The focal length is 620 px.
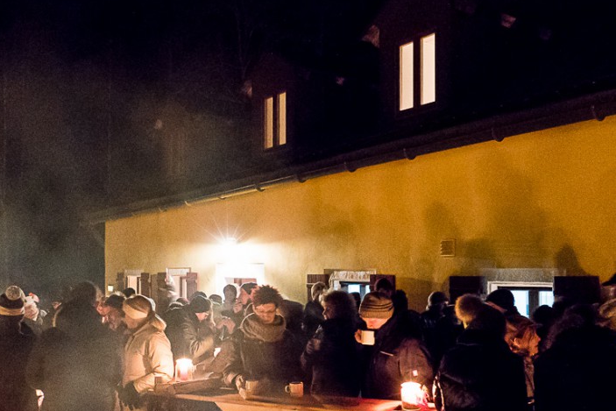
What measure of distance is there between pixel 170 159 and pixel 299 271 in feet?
23.0

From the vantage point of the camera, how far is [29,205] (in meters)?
28.3

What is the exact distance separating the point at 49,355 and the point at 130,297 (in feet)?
2.69

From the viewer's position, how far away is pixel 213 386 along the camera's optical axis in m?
5.53

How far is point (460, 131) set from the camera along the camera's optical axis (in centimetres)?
851

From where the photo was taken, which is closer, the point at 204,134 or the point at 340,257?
the point at 340,257

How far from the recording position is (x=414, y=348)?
493 centimetres

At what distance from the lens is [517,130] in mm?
8019

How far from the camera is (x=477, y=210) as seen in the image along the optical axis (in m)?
8.72

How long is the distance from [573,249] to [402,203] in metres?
2.91

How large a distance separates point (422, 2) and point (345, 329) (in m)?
6.56

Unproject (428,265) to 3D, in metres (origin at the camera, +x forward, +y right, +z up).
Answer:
(9.35, 1.81, -0.91)

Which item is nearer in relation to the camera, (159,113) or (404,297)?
(404,297)

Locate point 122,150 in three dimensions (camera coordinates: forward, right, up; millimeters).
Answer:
(21579, -6482, 1913)

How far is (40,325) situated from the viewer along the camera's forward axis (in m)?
10.8

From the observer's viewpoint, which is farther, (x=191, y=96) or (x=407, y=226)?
(x=191, y=96)

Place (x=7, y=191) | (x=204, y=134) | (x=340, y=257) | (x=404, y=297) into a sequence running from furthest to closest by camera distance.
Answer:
(x=7, y=191) → (x=204, y=134) → (x=340, y=257) → (x=404, y=297)

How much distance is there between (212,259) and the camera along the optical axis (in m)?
14.2

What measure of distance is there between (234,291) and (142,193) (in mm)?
9236

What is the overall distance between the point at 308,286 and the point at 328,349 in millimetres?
6003

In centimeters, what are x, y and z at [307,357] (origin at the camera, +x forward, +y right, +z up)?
(566, -1, -142)

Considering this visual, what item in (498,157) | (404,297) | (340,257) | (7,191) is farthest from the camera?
(7,191)

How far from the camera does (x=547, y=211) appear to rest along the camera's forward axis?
7.90m
